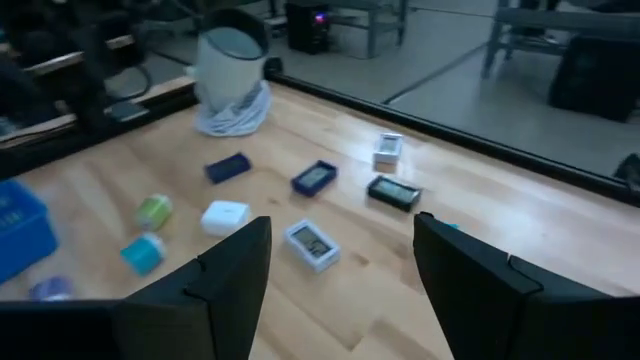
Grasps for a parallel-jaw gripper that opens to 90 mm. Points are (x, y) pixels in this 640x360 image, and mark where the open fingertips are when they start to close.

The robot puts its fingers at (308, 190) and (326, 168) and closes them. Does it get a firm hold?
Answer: No

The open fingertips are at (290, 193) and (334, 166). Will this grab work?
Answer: Yes

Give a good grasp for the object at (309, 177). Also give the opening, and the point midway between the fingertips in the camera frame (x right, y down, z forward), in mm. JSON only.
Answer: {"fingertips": [[297, 171], [339, 187]], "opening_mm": 71, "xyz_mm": [-1, 2, 461]}

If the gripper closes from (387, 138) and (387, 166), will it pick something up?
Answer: Yes

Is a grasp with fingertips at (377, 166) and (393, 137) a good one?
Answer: Yes

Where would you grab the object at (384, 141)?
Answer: [[370, 149], [407, 154]]

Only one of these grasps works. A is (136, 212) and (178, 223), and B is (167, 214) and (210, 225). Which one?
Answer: A

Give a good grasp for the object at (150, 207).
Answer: [[144, 239], [180, 202]]

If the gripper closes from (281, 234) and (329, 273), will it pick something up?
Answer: Yes

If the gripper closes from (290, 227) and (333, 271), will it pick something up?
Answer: Yes

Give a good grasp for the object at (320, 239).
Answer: [[290, 261], [330, 235]]

